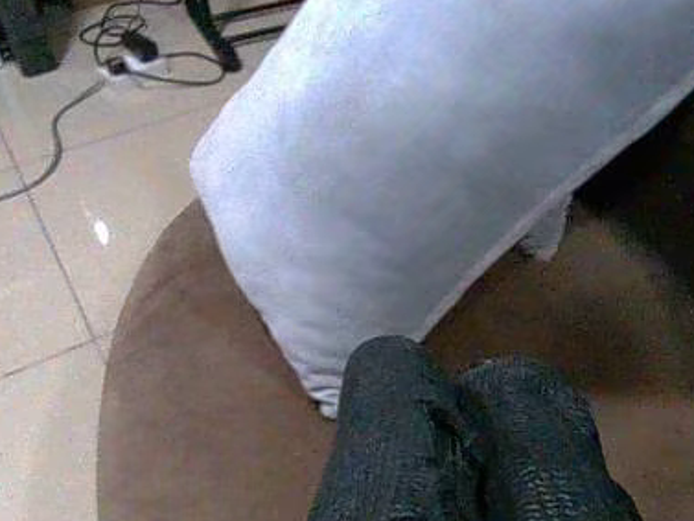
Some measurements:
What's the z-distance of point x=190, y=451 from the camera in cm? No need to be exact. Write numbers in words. fifty-three centimetres
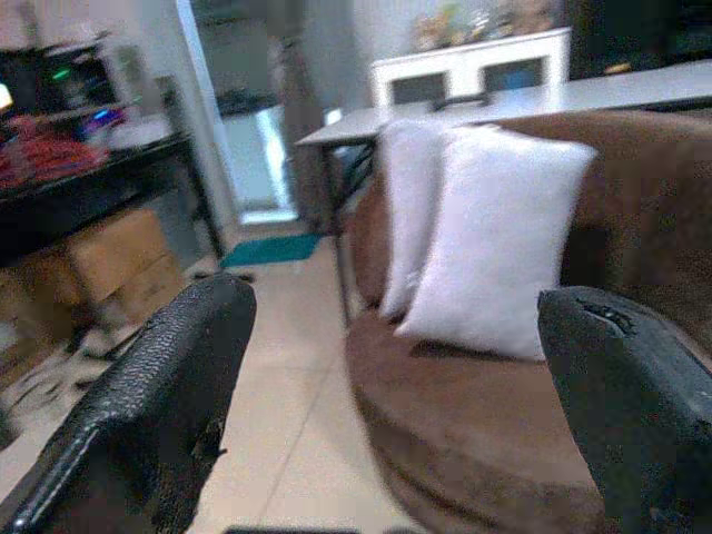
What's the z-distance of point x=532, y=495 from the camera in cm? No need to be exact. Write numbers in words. sixty-nine centimetres
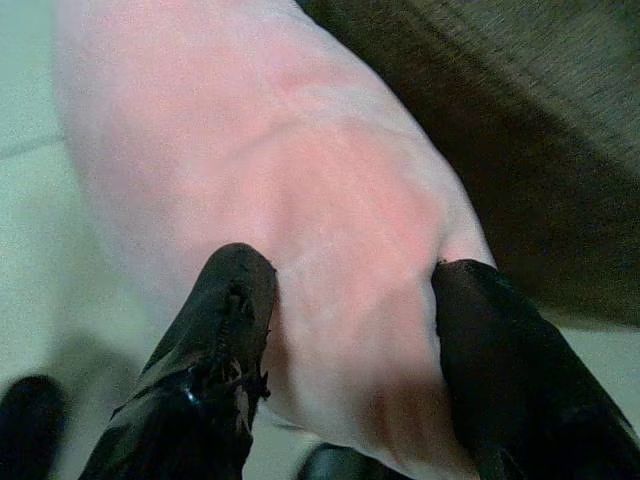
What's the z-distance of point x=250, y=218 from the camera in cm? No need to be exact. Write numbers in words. eleven centimetres
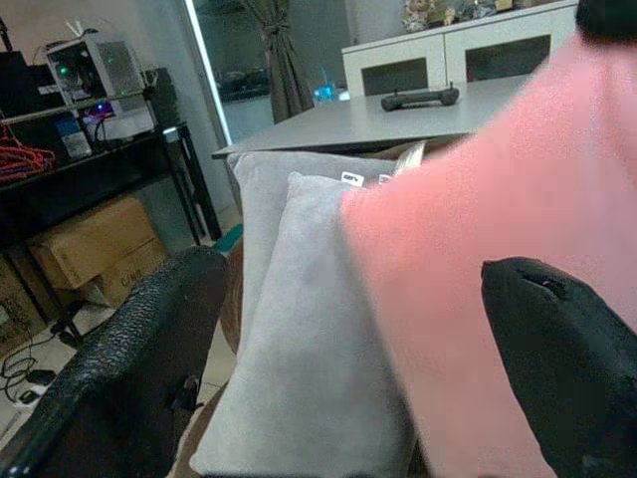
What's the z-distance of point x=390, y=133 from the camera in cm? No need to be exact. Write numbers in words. eighty-nine centimetres
